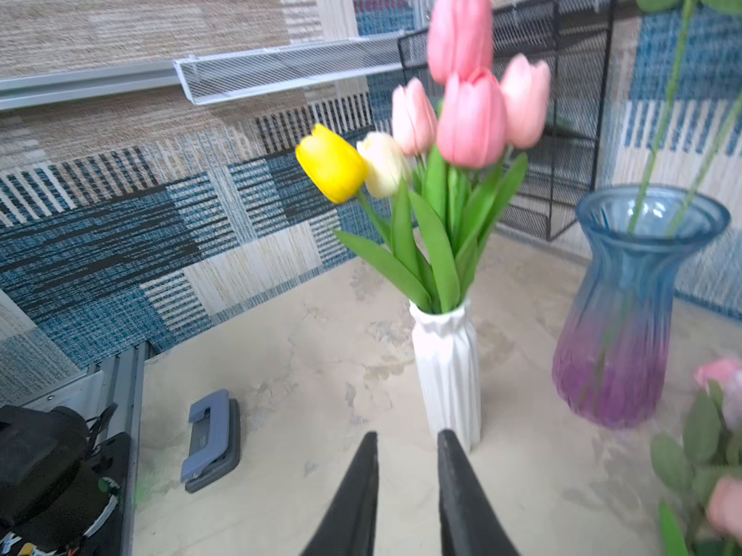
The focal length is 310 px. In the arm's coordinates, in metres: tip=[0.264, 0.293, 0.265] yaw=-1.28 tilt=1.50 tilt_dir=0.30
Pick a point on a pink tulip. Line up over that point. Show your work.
Pink tulip: pixel (458, 43)
Spot straight below the gripper: below the picture
Offset right in the picture: about 0.040 m
Offset up in the picture: about 0.150 m
Picture right, in the arm's axes = (cos(yaw), sin(yaw)) = (cos(-1.28), sin(-1.28)) = (0.287, -0.958)
Picture up, in the arm's axes = (-sin(yaw), cos(yaw)) = (0.958, 0.287)
Move = offset right * picture right + offset up * picture up = 0.040 * (0.287, -0.958) + 0.150 * (0.958, 0.287) = (0.155, 0.005) m
New position = tip + move = (0.264, 0.293) + (0.155, 0.005) = (0.419, 0.298) m
Distance to move = sqrt(0.155^2 + 0.005^2) = 0.155 m
Lined up already (within 0.02 m)? 0.155 >= 0.02, so no
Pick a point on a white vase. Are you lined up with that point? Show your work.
White vase: pixel (443, 334)
Spot straight below the gripper: below the picture
Offset right in the picture: about 0.015 m
Offset up in the picture: about 0.143 m
Picture right, in the arm's axes = (cos(yaw), sin(yaw)) = (cos(-1.28), sin(-1.28)) = (0.287, -0.958)
Picture up, in the arm's axes = (-sin(yaw), cos(yaw)) = (0.958, 0.287)
Move = offset right * picture right + offset up * picture up = 0.015 * (0.287, -0.958) + 0.143 * (0.958, 0.287) = (0.141, 0.027) m
New position = tip + move = (0.264, 0.293) + (0.141, 0.027) = (0.405, 0.320) m
Distance to move = sqrt(0.141^2 + 0.027^2) = 0.144 m
Lined up (within 0.02 m)? 0.144 >= 0.02, so no
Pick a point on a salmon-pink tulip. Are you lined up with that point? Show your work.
Salmon-pink tulip: pixel (527, 79)
Spot straight below the gripper: below the picture
Offset right in the picture: about 0.077 m
Offset up in the picture: about 0.148 m
Picture right, in the arm's axes = (cos(yaw), sin(yaw)) = (cos(-1.28), sin(-1.28)) = (0.287, -0.958)
Picture up, in the arm's axes = (-sin(yaw), cos(yaw)) = (0.958, 0.287)
Move = offset right * picture right + offset up * picture up = 0.077 * (0.287, -0.958) + 0.148 * (0.958, 0.287) = (0.164, -0.031) m
New position = tip + move = (0.264, 0.293) + (0.164, -0.031) = (0.428, 0.262) m
Distance to move = sqrt(0.164^2 + (-0.031)^2) = 0.167 m
Lined up (within 0.02 m)? 0.167 >= 0.02, so no
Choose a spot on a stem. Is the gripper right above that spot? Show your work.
Stem: pixel (672, 82)
Spot straight below the gripper: below the picture
Offset right in the picture: about 0.232 m
Offset up in the picture: about 0.254 m
Picture right, in the arm's axes = (cos(yaw), sin(yaw)) = (cos(-1.28), sin(-1.28)) = (0.287, -0.958)
Picture up, in the arm's axes = (-sin(yaw), cos(yaw)) = (0.958, 0.287)
Move = offset right * picture right + offset up * picture up = 0.232 * (0.287, -0.958) + 0.254 * (0.958, 0.287) = (0.310, -0.149) m
New position = tip + move = (0.264, 0.293) + (0.310, -0.149) = (0.574, 0.144) m
Distance to move = sqrt(0.310^2 + (-0.149)^2) = 0.344 m
Lined up (within 0.02 m)? 0.344 >= 0.02, so no
